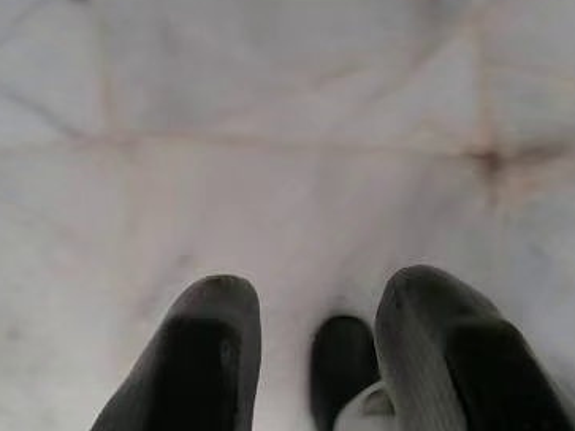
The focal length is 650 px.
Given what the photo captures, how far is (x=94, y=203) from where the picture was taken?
66.2cm

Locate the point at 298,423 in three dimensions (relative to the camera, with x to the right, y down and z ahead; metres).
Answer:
(0.011, 0.209, 0.633)

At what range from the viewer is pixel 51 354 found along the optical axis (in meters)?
0.650

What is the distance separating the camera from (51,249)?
0.660m

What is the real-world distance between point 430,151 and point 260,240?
0.194 metres

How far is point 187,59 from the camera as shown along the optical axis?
67.6 centimetres

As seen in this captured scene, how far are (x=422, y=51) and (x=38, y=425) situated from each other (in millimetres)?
551

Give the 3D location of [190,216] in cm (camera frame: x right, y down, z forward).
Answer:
(-9.9, 0.2, 65.7)

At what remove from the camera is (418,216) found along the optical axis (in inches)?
25.65

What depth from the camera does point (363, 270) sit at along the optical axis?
2.124ft

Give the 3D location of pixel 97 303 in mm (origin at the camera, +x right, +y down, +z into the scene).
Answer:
(-196, 91, 653)

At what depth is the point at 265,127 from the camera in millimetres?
664

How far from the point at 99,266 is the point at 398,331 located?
23.75 inches

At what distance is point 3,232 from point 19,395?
170mm

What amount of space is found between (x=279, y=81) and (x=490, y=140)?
0.729 ft

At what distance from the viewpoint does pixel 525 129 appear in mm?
659

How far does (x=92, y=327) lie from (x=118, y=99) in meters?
0.238

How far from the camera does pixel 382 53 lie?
67.1cm
